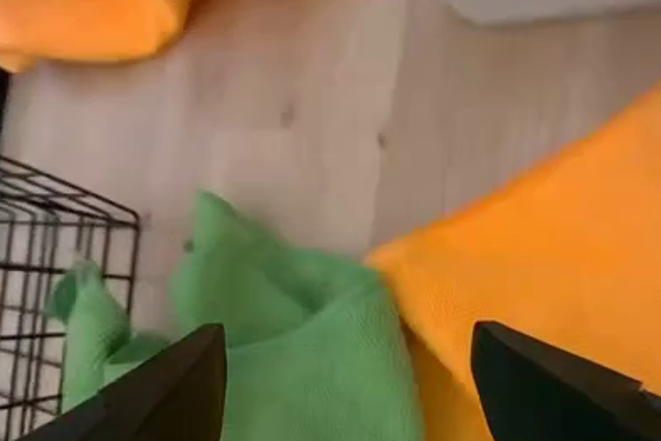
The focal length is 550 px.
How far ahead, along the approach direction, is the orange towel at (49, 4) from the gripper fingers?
236 mm.
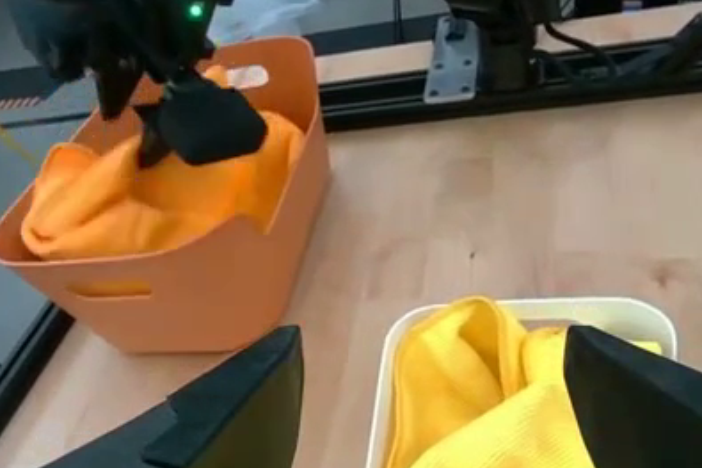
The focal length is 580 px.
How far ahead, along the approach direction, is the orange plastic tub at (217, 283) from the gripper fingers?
238 mm.
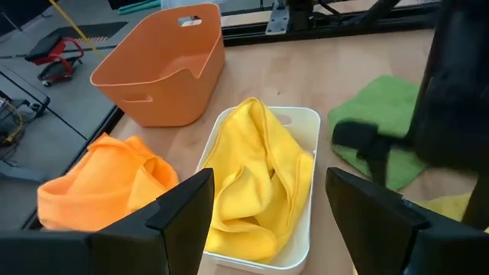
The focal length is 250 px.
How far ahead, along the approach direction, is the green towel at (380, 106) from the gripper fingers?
268 mm.
